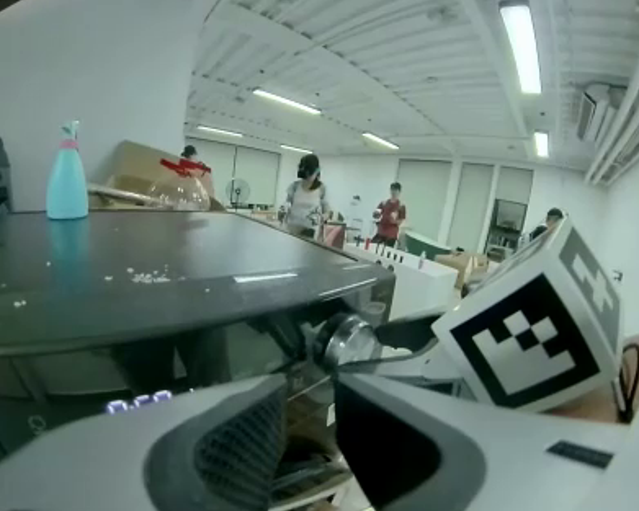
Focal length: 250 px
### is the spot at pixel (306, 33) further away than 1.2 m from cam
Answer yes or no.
Yes

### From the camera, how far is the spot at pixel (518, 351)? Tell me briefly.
Somewhere near 0.09 m.

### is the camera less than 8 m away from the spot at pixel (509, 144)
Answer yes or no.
Yes

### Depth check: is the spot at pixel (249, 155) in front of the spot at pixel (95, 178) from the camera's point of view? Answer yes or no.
No

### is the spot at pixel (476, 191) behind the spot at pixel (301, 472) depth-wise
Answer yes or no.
Yes

